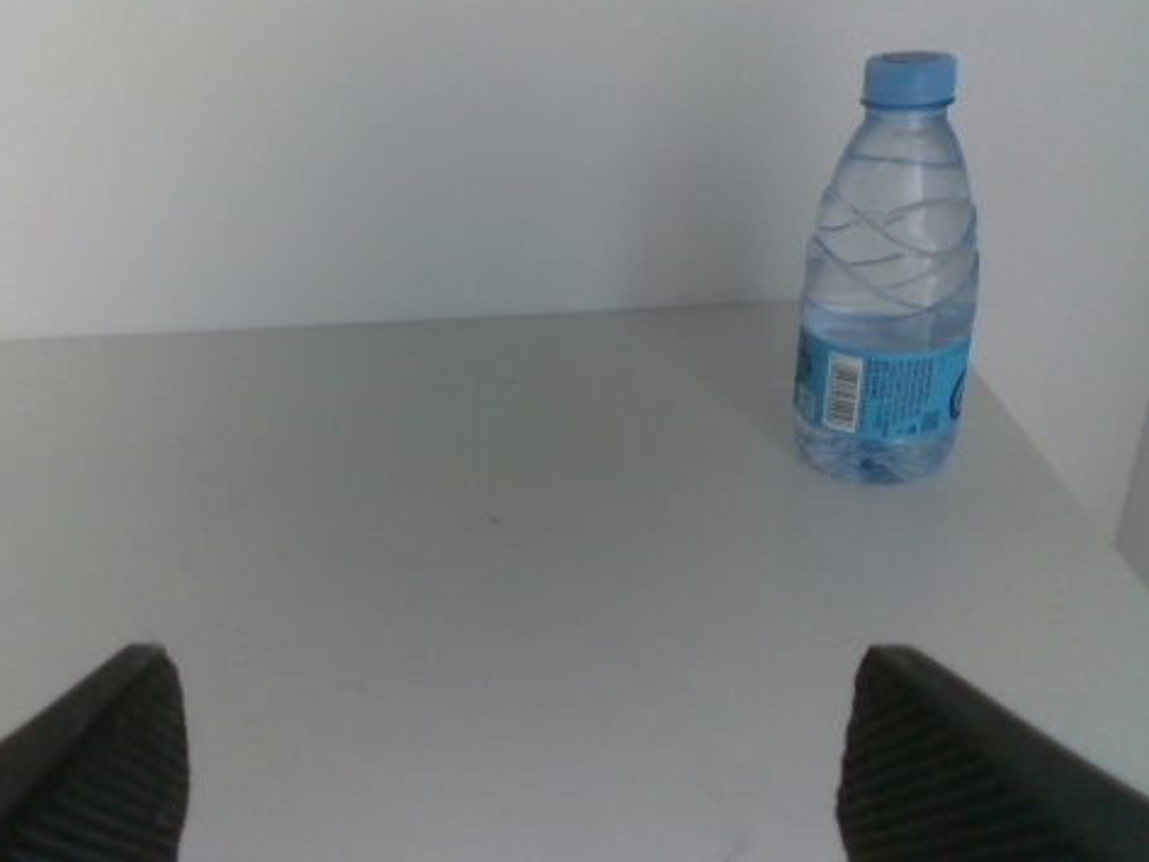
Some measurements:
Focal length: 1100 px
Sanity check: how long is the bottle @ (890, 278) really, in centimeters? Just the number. 16.4
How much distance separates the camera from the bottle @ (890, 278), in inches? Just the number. 16.0
